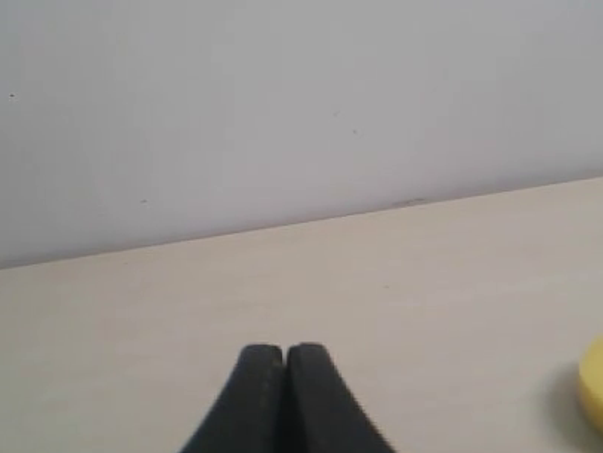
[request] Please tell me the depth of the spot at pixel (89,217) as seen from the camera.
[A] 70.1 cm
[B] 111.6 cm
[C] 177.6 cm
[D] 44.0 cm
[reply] A
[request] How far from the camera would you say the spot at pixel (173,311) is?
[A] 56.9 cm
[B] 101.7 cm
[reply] A
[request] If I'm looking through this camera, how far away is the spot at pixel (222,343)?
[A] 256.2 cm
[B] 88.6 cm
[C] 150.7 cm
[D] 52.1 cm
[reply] D
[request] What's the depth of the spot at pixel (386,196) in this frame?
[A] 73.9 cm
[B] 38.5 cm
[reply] A
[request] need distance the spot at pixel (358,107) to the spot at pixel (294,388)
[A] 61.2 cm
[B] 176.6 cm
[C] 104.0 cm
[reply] A
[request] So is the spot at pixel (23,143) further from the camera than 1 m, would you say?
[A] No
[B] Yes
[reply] A
